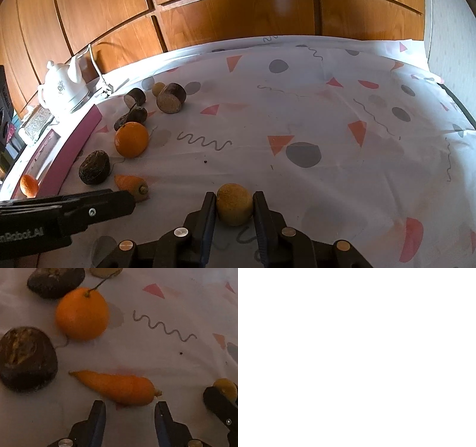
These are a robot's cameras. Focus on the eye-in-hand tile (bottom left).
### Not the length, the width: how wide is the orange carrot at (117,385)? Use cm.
1.9 cm

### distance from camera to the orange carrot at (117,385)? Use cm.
Its depth is about 13.0 cm.

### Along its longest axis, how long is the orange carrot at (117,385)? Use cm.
It's 5.8 cm long.

